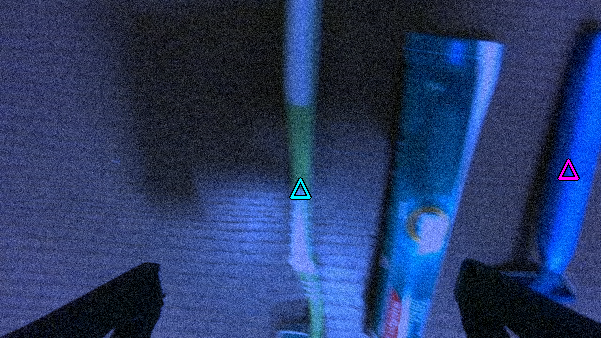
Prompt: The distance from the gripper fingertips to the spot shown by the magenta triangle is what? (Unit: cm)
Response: 11.3 cm.

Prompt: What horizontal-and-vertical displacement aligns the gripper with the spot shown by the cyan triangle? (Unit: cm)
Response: 0.0 cm to the right / 1.3 cm up.

